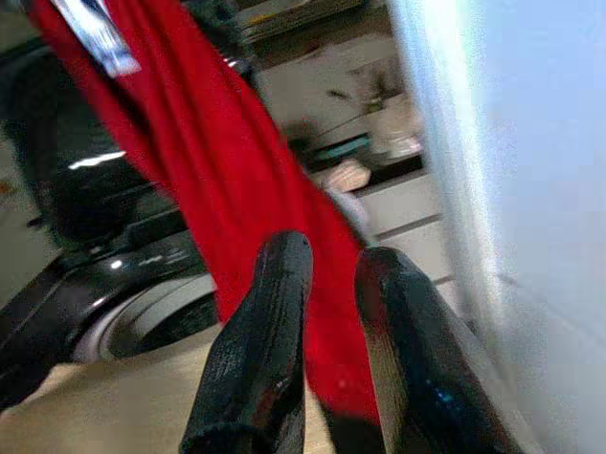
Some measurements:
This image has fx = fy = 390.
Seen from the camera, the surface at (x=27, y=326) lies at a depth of 577 millimetres.
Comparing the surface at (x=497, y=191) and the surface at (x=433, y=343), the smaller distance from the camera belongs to the surface at (x=433, y=343).
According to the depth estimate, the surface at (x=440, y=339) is 64 millimetres from the camera.
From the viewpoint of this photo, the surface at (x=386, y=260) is 87 millimetres away.
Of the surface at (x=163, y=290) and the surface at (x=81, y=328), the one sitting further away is the surface at (x=163, y=290).
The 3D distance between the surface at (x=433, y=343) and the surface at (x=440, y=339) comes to 2 millimetres.
